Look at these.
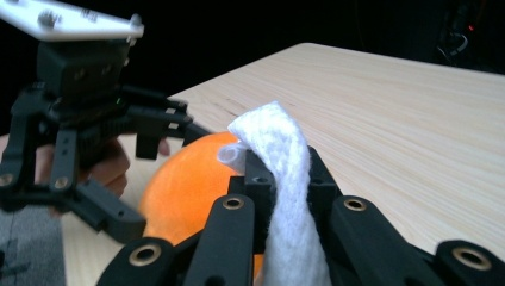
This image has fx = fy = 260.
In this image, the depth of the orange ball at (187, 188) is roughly 4.8 in.
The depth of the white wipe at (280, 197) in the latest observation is 3.0 in.
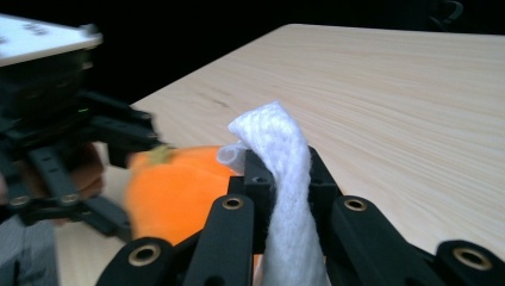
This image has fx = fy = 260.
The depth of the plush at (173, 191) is 4.7 in.
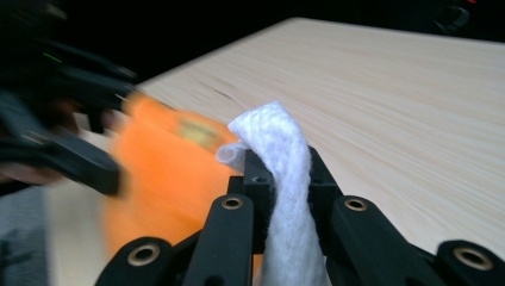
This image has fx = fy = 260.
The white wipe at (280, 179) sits 3.2 in from the camera.
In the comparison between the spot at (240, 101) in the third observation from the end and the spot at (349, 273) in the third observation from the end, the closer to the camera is the spot at (349, 273) in the third observation from the end.
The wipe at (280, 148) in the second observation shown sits 3.4 in from the camera.
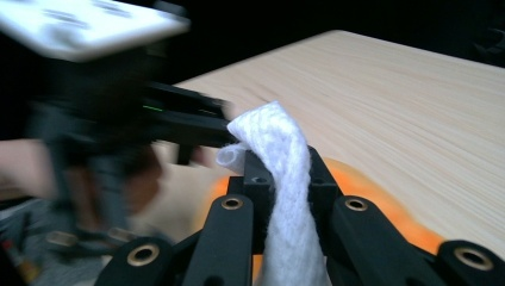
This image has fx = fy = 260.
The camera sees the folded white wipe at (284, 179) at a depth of 3.1 in.
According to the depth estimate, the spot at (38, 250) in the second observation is 47.0 in from the camera.
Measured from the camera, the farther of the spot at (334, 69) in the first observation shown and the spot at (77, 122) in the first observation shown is the spot at (334, 69) in the first observation shown.
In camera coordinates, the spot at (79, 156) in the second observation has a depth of 8.2 in.
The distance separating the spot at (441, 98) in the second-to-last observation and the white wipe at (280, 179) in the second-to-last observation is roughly 12.3 in.
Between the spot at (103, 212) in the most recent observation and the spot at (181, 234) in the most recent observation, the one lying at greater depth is the spot at (181, 234) in the most recent observation.
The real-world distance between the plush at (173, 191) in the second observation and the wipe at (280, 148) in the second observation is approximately 2.4 in.
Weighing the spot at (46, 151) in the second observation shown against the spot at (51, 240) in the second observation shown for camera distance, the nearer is the spot at (46, 151) in the second observation shown.
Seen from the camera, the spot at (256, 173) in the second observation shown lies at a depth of 3.2 in.
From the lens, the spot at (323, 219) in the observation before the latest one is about 3.0 in away.
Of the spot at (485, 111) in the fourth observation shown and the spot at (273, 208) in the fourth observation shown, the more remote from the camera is the spot at (485, 111) in the fourth observation shown.
